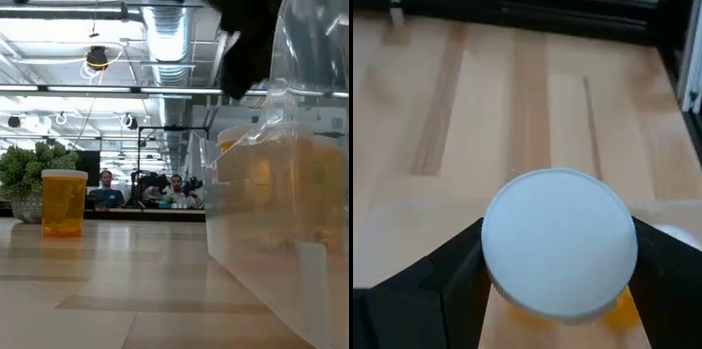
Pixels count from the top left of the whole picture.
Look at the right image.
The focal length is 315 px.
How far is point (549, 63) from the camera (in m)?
0.346
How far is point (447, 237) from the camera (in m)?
0.221
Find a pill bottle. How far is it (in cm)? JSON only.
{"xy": [559, 243], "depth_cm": 8.5}
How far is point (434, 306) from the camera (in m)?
0.059
